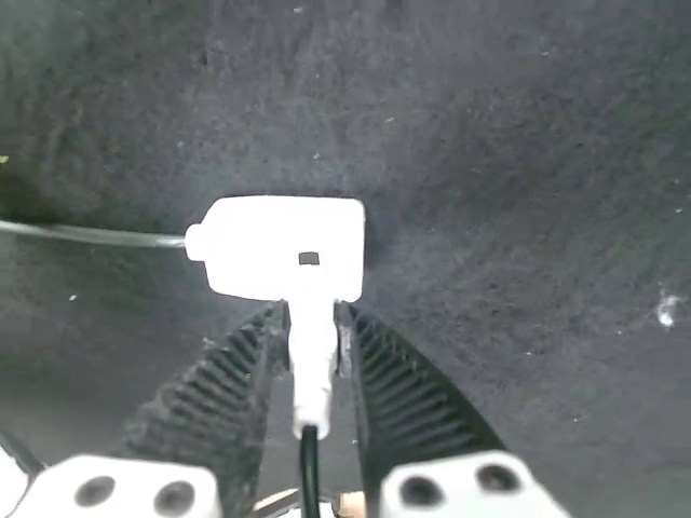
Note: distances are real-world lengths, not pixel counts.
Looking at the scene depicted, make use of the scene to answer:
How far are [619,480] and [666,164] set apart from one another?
15.5 cm

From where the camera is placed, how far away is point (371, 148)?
0.15 metres

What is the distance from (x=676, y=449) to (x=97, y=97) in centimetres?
26.1

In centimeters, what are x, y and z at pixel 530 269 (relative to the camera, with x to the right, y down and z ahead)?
(6.5, 0.6, 16.7)

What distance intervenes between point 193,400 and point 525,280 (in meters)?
0.12

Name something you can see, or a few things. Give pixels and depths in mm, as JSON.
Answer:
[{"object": "white plug", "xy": [311, 372], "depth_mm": 120}, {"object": "outlet socket", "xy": [283, 246], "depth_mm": 150}]

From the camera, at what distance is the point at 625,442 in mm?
210

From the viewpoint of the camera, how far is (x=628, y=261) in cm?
16.4

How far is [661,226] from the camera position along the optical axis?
15.7cm

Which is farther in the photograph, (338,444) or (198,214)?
(338,444)

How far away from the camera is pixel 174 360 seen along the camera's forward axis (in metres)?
0.20

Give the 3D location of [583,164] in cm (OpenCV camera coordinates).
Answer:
(7.3, -2.6, 14.7)

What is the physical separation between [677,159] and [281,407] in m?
0.17

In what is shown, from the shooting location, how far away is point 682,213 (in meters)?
0.15

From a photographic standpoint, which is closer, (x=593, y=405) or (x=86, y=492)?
(x=86, y=492)

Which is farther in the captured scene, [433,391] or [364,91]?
[364,91]

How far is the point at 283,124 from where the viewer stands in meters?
0.14

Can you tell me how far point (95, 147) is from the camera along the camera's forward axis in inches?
5.94
